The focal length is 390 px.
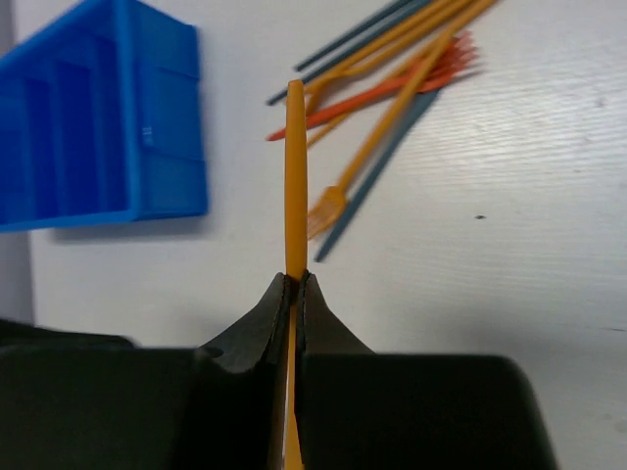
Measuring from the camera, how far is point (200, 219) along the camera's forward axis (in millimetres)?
394

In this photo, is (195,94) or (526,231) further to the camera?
(195,94)

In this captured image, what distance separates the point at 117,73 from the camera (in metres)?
0.394

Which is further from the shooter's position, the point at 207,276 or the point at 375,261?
the point at 207,276

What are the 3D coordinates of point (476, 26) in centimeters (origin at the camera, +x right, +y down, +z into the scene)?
(10.4, -13.7, 24.3)

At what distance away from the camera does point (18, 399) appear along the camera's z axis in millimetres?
31

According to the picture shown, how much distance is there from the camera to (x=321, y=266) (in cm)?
31.8

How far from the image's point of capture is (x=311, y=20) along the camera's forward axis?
1.012ft

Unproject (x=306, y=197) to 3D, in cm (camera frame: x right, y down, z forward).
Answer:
(-0.3, -1.6, 13.9)

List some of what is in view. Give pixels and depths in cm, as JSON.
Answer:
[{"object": "orange stick", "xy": [295, 176], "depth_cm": 13.5}]

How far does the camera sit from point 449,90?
25.5 centimetres

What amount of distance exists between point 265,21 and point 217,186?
0.155 meters

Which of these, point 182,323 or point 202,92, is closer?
point 202,92

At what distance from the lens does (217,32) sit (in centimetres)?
36.4

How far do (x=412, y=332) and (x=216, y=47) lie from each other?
31.6 centimetres

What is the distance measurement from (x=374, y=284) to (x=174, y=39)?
0.947 feet

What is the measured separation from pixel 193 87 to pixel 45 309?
1.530 ft

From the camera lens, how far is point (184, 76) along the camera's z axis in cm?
36.2
